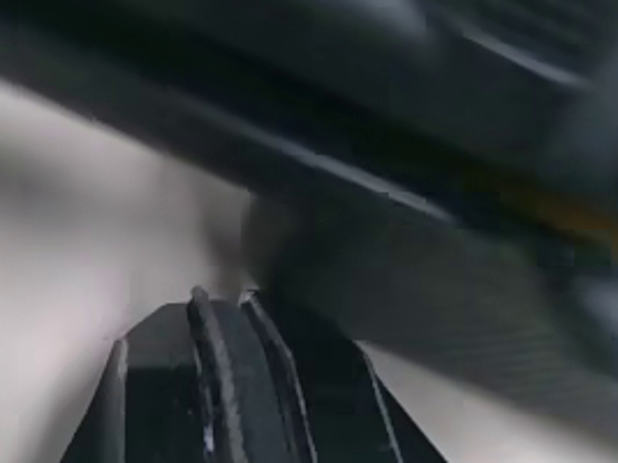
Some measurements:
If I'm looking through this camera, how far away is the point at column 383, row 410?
around 2.7 in
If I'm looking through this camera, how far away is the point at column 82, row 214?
around 3.8 in
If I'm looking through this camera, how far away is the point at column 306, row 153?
around 2.5 in
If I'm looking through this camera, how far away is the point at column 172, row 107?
around 2.6 in
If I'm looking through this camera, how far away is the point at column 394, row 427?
around 2.7 in
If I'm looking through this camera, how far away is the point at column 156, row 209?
around 3.9 in
